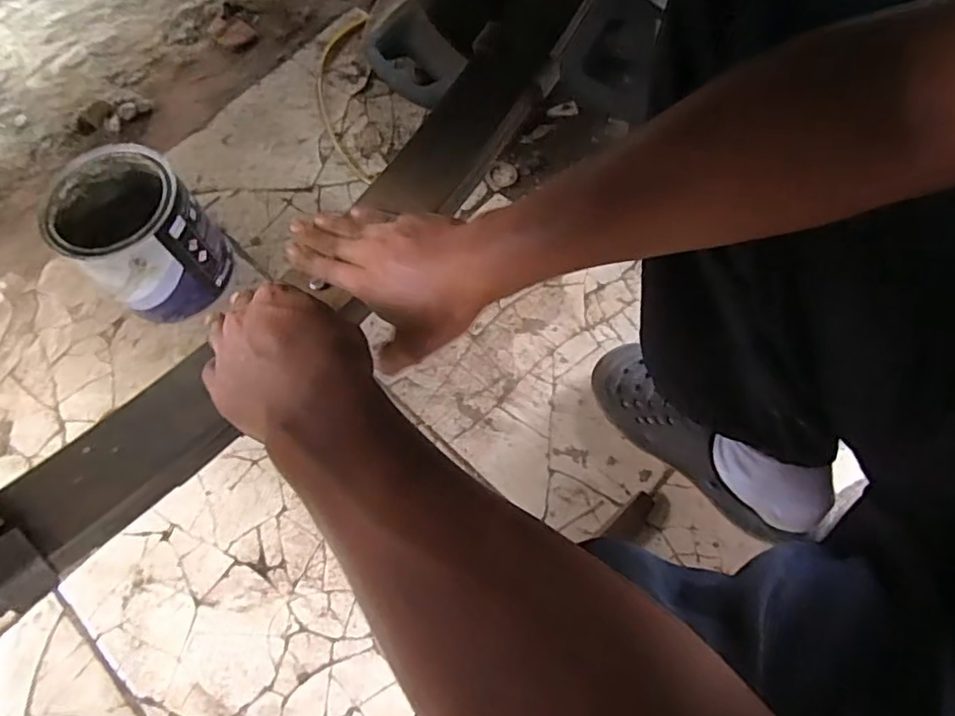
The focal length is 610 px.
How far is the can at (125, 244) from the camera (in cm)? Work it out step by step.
Endpoints: (65, 166), (221, 296)
Real size ~ 24.5 cm
Apparent size = sqrt((221 - 65)**2 + (296 - 166)**2) = 203 px
Depth = focal length * real size / apparent size = 610 * 24.5 / 203 = 73.6 cm
